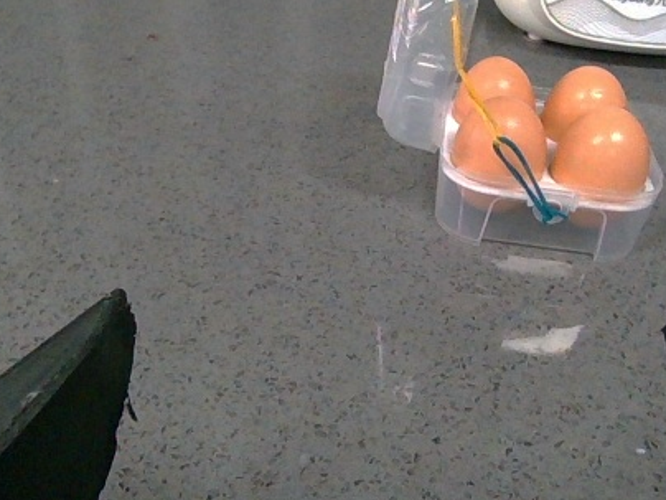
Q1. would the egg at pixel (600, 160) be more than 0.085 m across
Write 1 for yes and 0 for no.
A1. 0

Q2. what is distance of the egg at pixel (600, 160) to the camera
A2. 0.285 m

